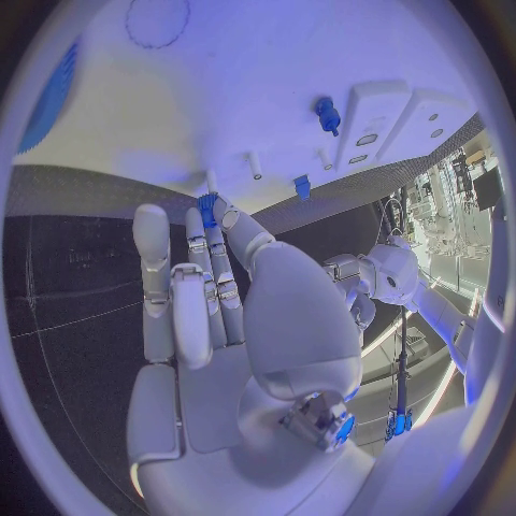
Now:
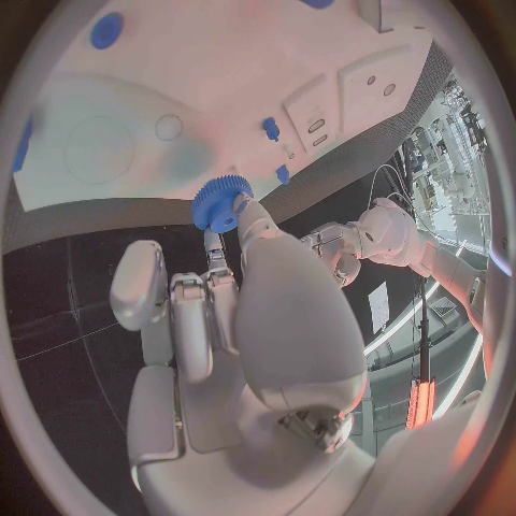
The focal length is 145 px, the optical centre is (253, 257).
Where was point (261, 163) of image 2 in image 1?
[286, 163]
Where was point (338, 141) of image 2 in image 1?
[369, 165]
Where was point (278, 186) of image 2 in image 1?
[290, 198]
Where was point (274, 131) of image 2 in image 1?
[334, 120]
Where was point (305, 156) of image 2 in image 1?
[335, 171]
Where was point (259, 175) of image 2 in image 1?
[275, 179]
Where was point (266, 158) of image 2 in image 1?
[294, 158]
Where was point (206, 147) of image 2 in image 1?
[225, 101]
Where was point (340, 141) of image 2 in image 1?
[369, 166]
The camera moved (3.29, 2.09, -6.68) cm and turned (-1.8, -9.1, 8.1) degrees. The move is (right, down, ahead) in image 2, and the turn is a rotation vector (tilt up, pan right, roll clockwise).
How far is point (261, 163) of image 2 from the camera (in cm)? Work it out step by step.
In image 1: (286, 163)
Lens distortion: too large to triangulate
Estimated depth ≈ 20.1 cm
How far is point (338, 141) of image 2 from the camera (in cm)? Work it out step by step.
In image 1: (369, 165)
Lens distortion: too large to triangulate
Estimated depth ≈ 20.1 cm
